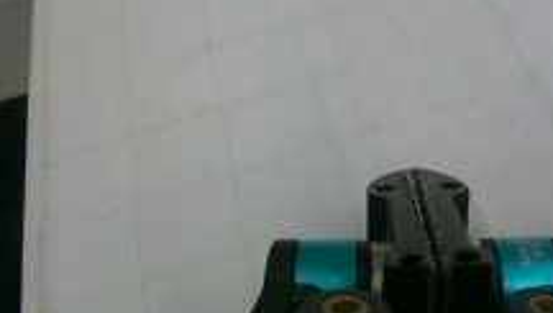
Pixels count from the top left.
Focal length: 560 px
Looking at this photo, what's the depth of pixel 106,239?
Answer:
0.130 m
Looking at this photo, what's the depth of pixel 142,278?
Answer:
0.122 m
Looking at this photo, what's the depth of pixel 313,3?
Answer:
0.152 m
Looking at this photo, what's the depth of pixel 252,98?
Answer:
0.140 m
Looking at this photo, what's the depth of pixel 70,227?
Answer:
0.134 m
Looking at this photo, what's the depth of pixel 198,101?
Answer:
0.144 m
